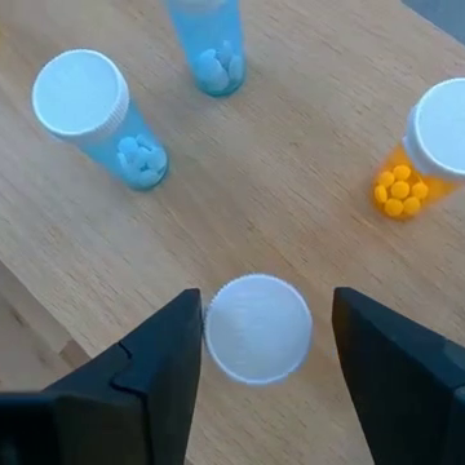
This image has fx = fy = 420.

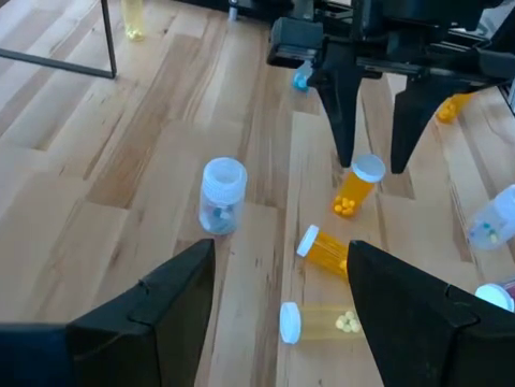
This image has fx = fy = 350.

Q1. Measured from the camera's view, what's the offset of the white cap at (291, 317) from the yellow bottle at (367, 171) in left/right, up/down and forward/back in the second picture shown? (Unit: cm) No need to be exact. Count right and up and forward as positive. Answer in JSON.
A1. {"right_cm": -7, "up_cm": -10, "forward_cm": -4}

